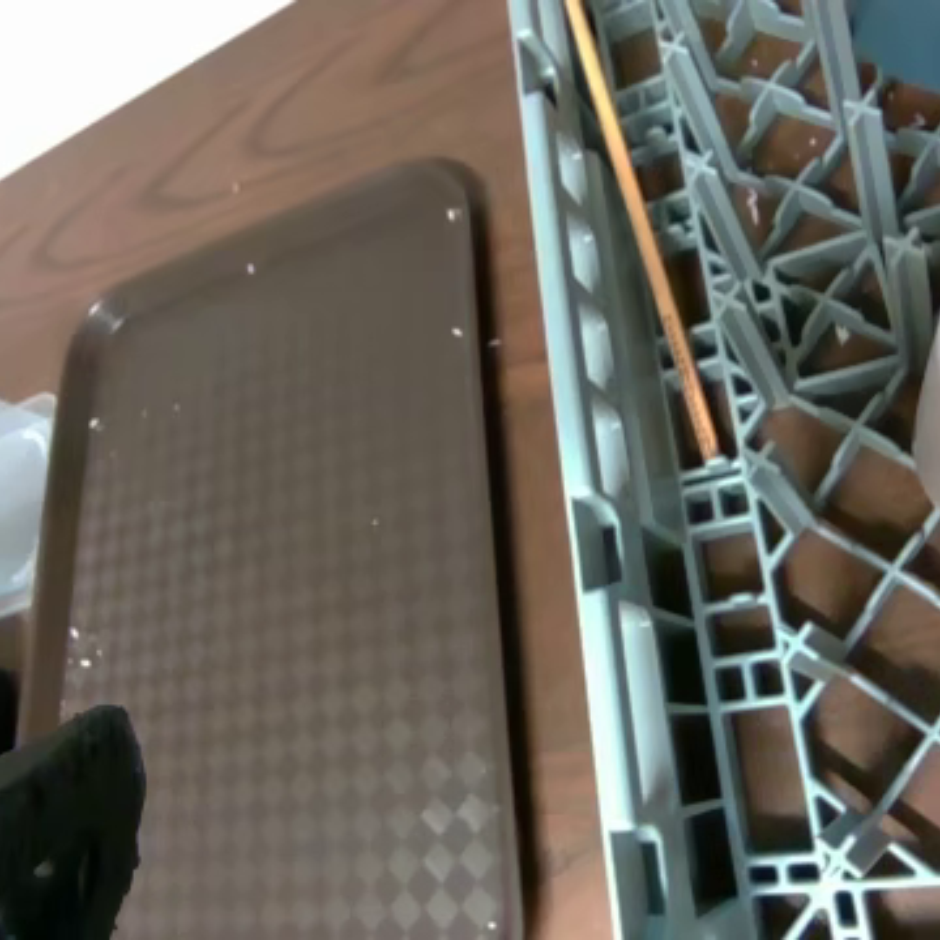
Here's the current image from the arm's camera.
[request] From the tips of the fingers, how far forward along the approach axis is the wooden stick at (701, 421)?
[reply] 9.6 inches
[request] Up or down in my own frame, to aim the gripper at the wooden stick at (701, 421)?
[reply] down
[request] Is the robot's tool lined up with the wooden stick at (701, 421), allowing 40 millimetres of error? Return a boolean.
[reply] false
